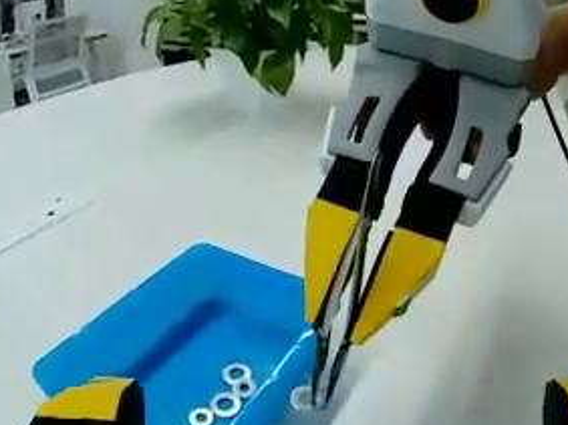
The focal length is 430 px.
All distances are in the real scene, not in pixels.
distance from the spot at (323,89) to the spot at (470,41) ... 90 cm
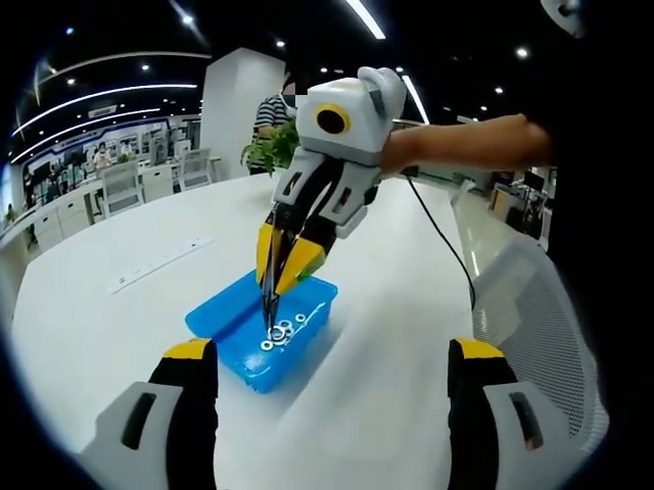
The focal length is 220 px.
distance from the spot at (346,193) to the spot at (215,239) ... 42 cm
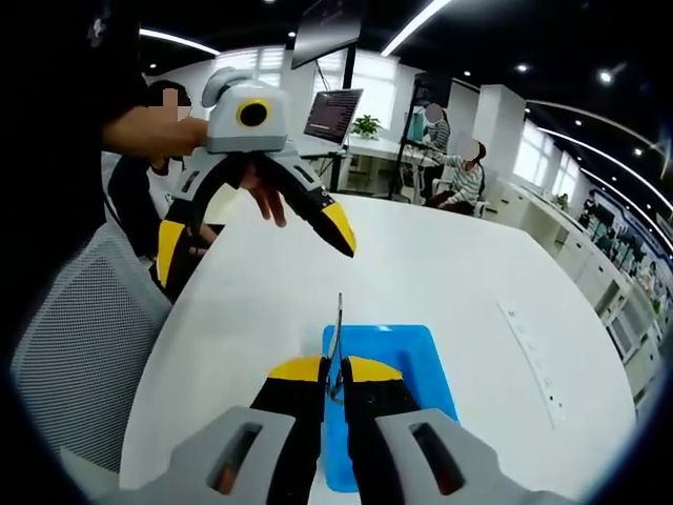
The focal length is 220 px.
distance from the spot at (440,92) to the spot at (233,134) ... 184 cm
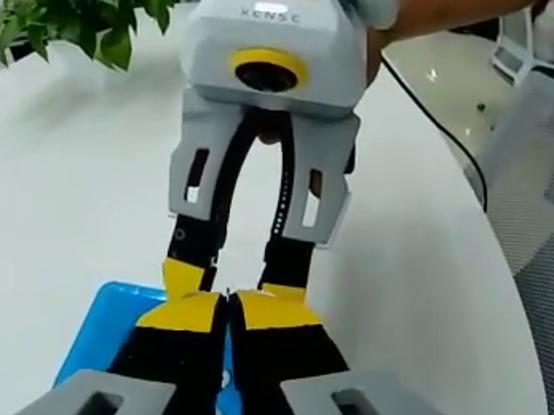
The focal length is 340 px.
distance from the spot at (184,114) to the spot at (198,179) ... 3 cm
